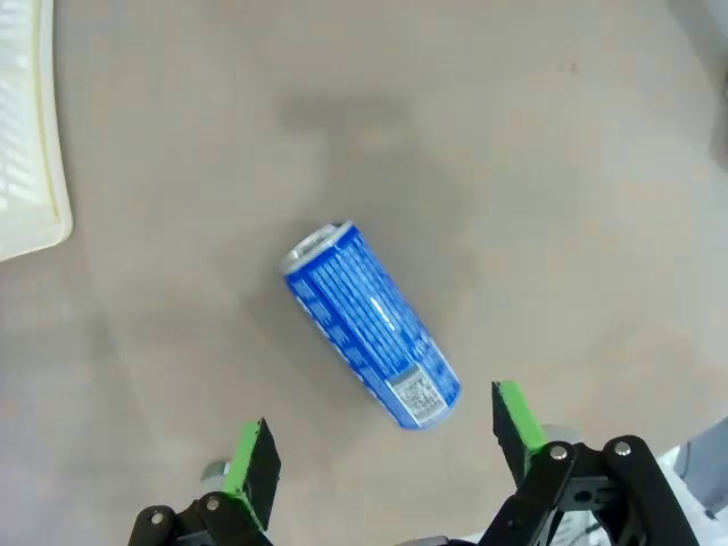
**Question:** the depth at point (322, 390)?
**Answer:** 29.6 centimetres.

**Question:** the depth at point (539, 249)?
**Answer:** 28.9 centimetres.

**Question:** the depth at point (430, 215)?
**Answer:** 27.2 centimetres.

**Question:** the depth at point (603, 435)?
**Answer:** 35.8 centimetres.

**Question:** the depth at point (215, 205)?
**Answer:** 25.0 centimetres.

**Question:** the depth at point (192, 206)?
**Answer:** 24.8 centimetres.

